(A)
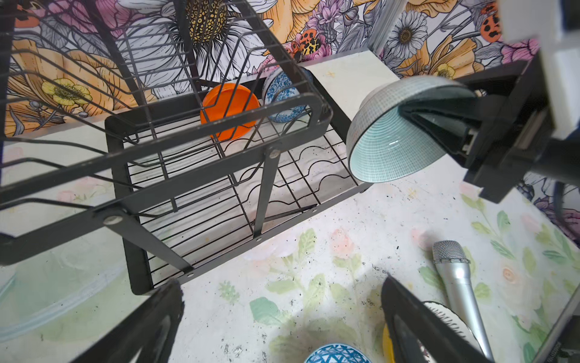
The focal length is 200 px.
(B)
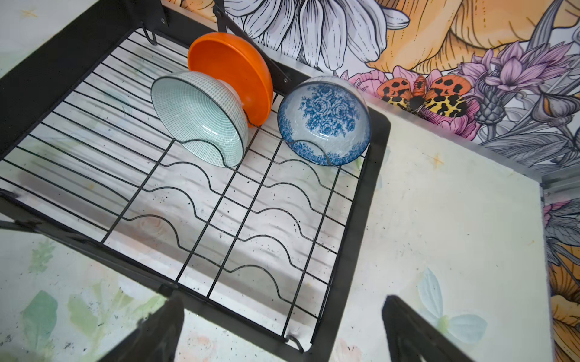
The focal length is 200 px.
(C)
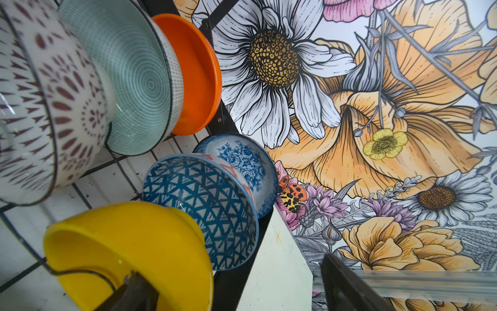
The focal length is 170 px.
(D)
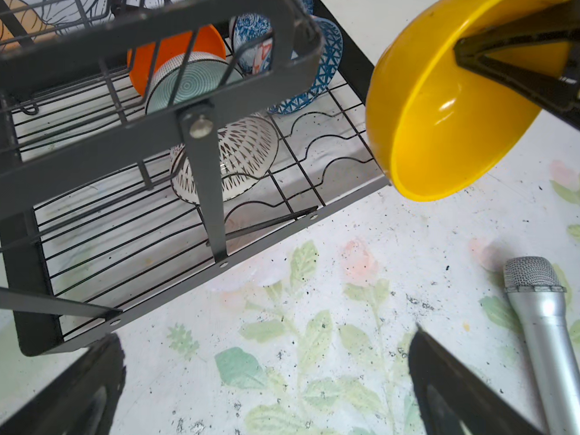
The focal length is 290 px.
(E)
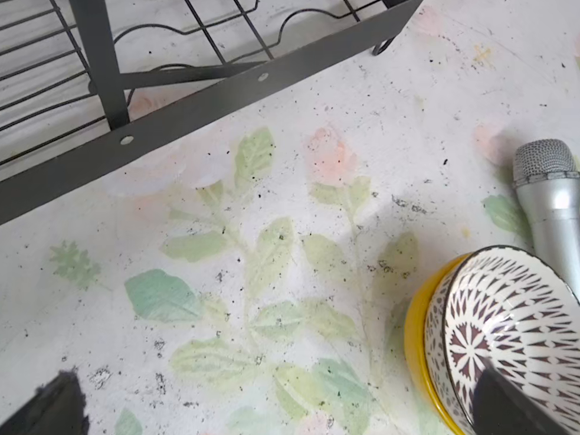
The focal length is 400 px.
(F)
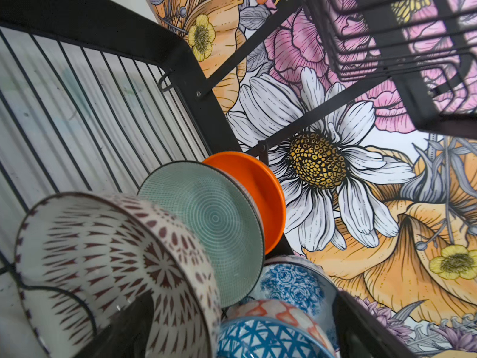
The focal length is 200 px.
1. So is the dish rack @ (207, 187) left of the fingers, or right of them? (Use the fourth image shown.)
Left for the dish rack @ (207, 187).
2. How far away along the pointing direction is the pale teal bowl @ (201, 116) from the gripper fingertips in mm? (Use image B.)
Close to 216 mm.
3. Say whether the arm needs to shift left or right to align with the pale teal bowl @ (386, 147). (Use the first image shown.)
Right, judging by the image.
